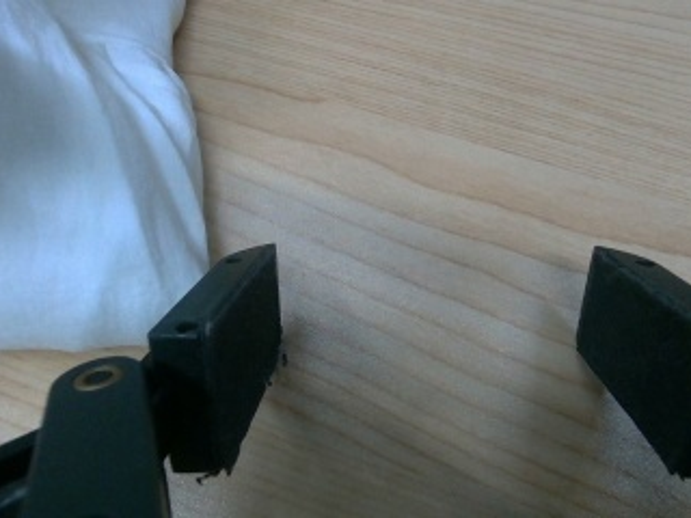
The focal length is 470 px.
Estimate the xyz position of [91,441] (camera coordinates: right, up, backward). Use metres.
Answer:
(-0.028, -0.020, -0.054)

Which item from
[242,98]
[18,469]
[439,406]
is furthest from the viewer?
[242,98]

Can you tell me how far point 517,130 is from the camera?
0.149m

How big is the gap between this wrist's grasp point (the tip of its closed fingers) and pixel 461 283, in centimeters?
2.7

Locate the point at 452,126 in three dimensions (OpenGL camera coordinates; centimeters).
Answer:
(3.5, 4.3, -15.1)

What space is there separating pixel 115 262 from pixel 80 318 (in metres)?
0.018

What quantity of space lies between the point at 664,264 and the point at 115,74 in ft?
0.605

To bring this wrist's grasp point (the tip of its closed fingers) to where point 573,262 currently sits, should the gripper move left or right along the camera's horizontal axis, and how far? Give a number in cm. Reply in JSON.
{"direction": "right", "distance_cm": 4.8}

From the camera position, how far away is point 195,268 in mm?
140

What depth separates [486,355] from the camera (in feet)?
0.413

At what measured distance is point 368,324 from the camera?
134 millimetres

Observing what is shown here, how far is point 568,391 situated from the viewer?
11.9cm

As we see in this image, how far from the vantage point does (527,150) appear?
14.6 cm

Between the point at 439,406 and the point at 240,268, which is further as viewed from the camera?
the point at 439,406

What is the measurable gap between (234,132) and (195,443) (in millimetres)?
117

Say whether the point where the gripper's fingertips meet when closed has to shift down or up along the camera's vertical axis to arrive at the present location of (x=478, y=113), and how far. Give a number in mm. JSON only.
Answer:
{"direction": "up", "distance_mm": 55}

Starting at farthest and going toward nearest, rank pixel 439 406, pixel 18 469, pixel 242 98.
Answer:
1. pixel 242 98
2. pixel 439 406
3. pixel 18 469

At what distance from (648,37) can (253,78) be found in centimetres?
13.8

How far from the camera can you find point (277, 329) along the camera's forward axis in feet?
0.321

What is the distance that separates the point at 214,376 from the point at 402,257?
7.7 cm

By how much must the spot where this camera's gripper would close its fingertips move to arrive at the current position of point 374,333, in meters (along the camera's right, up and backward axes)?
(-0.010, -0.015, -0.022)

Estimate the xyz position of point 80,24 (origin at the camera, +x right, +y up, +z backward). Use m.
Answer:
(-0.093, 0.083, -0.173)

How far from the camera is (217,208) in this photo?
0.155 metres

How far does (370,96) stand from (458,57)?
3.4 cm

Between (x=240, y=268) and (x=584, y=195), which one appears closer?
(x=240, y=268)

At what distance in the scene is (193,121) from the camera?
16.1 cm
